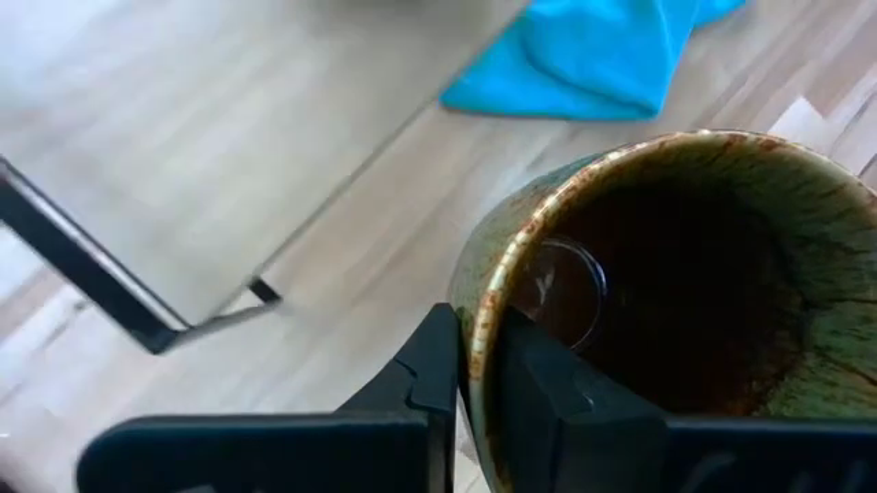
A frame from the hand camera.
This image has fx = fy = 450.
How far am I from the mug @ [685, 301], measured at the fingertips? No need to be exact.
9 centimeters
